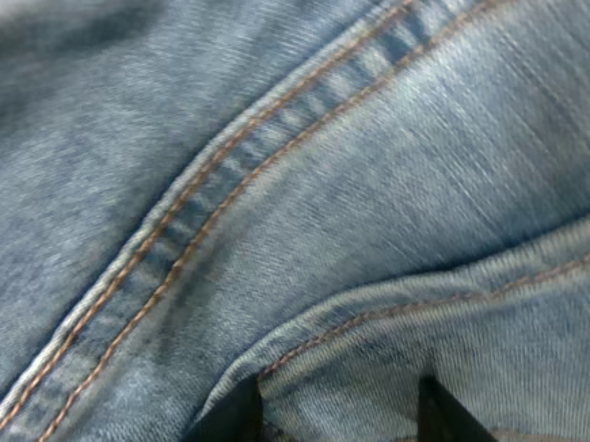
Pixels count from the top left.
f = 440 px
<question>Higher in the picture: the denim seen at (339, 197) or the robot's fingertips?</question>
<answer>The denim seen at (339, 197)</answer>
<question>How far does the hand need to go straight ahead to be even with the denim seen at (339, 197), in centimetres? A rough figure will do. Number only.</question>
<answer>2</answer>
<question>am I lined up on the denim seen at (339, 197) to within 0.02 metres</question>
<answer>Nope</answer>
